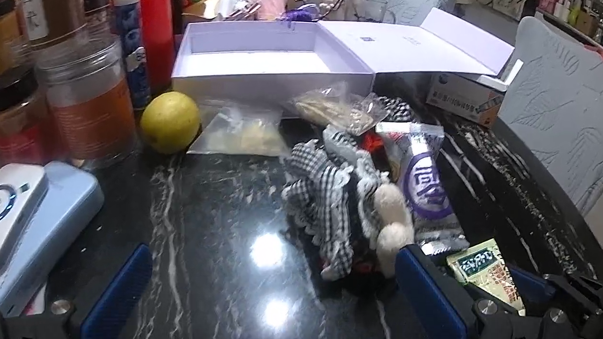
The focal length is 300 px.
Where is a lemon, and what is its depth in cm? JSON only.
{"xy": [170, 129], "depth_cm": 24.4}
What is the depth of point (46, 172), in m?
0.199
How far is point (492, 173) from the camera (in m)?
0.280
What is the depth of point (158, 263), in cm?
18.6
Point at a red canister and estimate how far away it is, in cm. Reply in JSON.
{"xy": [150, 21], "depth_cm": 30.6}
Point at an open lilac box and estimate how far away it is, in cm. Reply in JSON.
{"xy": [272, 62], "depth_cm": 44.7}
